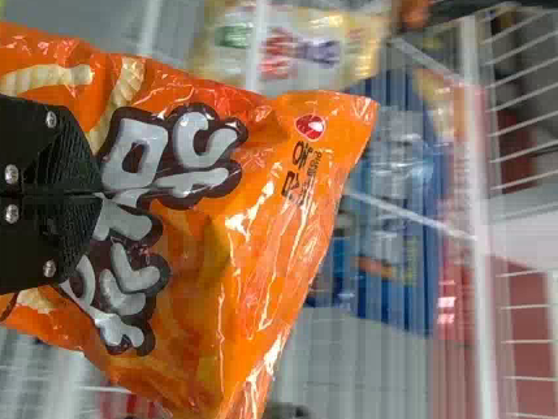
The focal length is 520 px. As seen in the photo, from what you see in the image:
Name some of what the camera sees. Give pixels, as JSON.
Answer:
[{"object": "orange bag", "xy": [241, 234]}]

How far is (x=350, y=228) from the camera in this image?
1.553ft

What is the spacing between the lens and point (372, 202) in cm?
46.3

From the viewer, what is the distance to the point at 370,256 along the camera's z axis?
1.492 feet

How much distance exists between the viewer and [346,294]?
1.465 ft

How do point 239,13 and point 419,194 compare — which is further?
point 239,13

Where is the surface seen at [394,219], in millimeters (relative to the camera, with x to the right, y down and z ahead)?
(104, 9, 464)

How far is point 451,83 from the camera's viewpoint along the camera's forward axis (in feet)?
1.684

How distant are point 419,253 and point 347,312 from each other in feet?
0.268

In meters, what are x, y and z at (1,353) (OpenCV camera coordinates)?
(-0.536, 0.279, 0.988)

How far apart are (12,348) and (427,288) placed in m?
0.871

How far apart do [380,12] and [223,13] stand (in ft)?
0.677

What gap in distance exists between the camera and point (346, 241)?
0.469 m

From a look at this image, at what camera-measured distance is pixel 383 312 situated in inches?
17.27

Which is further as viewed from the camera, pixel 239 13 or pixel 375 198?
pixel 239 13

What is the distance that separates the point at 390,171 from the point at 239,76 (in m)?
0.233

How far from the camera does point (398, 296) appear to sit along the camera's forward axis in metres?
0.442
